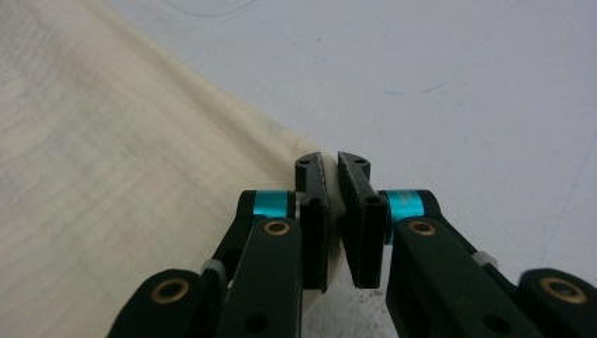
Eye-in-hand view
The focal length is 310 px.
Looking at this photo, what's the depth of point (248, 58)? 17.4 cm
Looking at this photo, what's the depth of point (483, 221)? 12.4 cm
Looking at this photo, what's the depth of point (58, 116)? 14.9 cm
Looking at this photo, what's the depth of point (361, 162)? 9.8 cm
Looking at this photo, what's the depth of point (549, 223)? 12.4 cm
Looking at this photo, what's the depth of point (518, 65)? 17.7 cm
